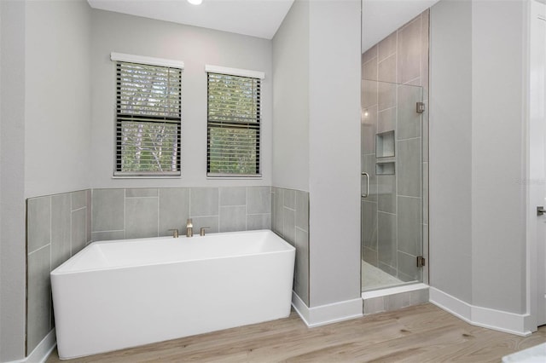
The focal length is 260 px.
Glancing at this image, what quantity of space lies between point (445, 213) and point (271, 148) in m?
1.81

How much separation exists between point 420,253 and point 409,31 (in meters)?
2.25

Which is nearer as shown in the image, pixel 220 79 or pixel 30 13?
pixel 30 13

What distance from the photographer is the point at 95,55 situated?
2.42 meters

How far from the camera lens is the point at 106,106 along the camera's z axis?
246cm

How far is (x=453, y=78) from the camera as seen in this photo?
2189mm

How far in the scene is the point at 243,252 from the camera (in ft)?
8.76

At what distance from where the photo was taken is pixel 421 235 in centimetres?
250

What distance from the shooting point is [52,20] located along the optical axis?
175 centimetres

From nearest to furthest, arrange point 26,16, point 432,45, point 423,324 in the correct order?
point 26,16 < point 423,324 < point 432,45

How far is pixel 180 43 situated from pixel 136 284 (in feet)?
7.55

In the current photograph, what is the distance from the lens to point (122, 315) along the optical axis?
67.9 inches

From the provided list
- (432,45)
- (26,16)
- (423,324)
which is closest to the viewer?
(26,16)

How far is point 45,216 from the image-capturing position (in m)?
1.67

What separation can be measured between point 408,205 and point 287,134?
137cm

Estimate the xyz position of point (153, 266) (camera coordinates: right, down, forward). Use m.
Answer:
(-0.83, 0.58, 1.77)

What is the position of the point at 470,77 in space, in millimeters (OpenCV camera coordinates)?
(1574, -826, 2049)

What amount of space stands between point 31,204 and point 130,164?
1048 millimetres

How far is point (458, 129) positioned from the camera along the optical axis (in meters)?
2.15

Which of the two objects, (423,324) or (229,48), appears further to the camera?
(229,48)

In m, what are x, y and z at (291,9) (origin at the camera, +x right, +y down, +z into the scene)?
(0.17, -1.59, 2.38)

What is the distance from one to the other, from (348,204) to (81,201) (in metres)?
2.27

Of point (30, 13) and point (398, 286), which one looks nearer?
point (30, 13)
